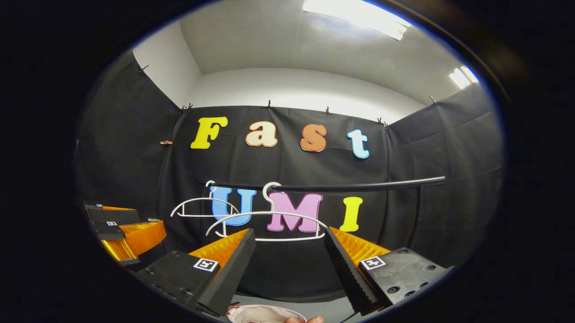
the spot at (203, 102) distance from lens: 140.1 centimetres.
farther from viewpoint the spot at (393, 202) vs the spot at (311, 70): The spot at (311, 70).
greater camera distance (the spot at (307, 67), the spot at (334, 130)): The spot at (307, 67).
deeper object, the spot at (258, 111) vs the spot at (267, 237): The spot at (258, 111).
